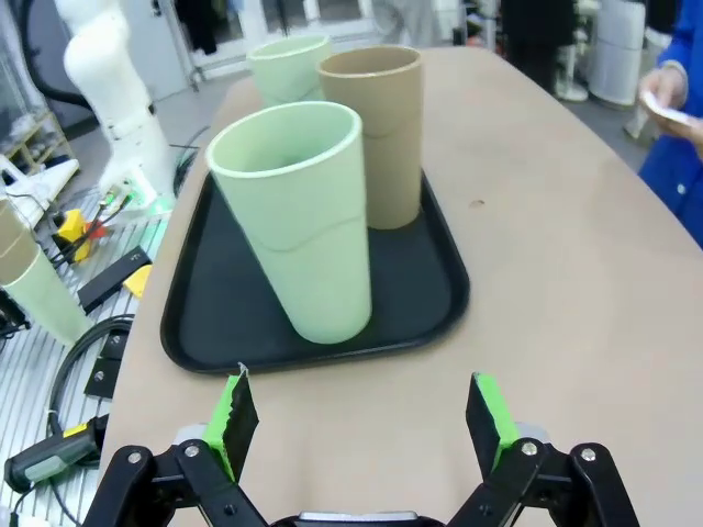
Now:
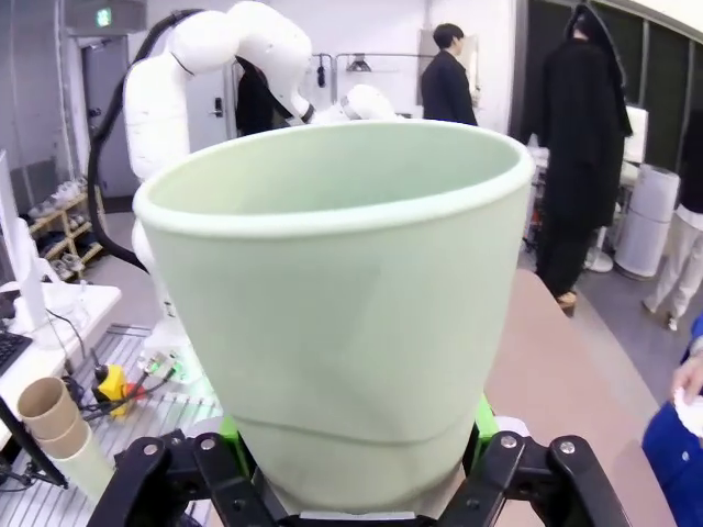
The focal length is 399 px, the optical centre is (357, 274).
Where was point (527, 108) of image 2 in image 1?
out of view
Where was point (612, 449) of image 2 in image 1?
[594, 161]
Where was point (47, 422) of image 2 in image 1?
out of view
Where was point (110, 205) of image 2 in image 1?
[70, 132]
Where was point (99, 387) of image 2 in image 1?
[58, 231]
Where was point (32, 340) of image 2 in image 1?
out of view
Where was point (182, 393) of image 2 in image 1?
[141, 218]
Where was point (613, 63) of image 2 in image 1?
out of view
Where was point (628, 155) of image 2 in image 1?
out of view
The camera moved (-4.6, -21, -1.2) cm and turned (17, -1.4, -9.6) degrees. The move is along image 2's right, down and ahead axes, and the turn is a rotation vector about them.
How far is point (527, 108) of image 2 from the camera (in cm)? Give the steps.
In image 1: out of view, so can't triangulate
Estimated depth: about 363.5 cm
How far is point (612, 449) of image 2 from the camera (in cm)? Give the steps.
In image 1: (594, 161)
Lens distortion: too large to triangulate
Estimated depth: about 44.9 cm
